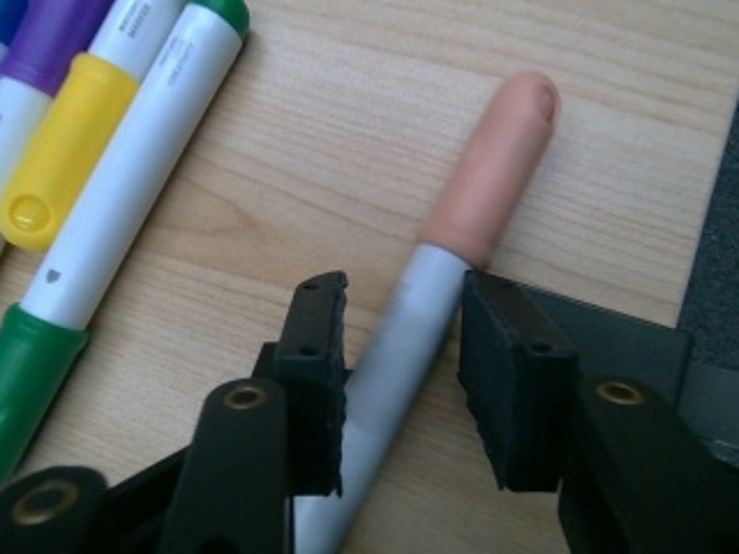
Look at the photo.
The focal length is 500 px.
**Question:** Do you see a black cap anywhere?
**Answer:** no

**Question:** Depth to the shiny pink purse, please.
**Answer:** not found

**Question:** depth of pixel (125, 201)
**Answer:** 11.4 cm

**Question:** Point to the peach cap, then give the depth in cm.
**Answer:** (493, 174), 11.4 cm

